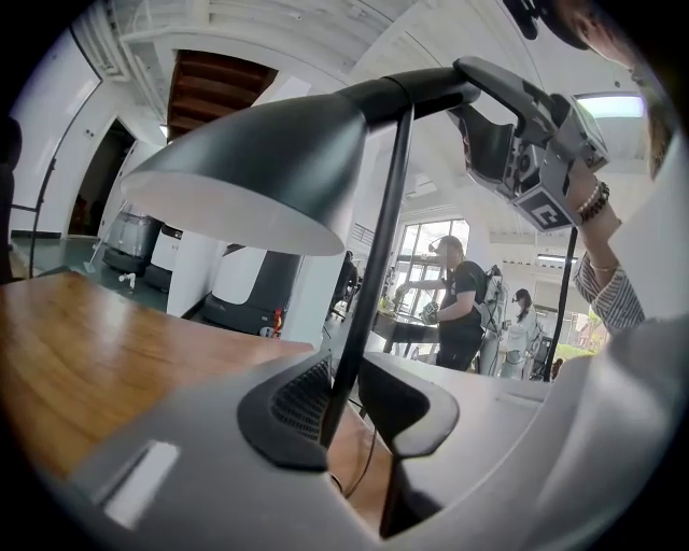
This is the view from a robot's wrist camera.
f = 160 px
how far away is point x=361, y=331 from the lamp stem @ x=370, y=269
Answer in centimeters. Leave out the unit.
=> 3.6
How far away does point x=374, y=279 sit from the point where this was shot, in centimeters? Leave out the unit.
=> 8.9
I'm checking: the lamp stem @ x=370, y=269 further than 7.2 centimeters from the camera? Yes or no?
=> Yes
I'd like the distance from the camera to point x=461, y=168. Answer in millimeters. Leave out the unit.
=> 1701
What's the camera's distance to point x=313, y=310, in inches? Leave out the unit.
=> 40.4
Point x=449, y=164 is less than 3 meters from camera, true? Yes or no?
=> Yes
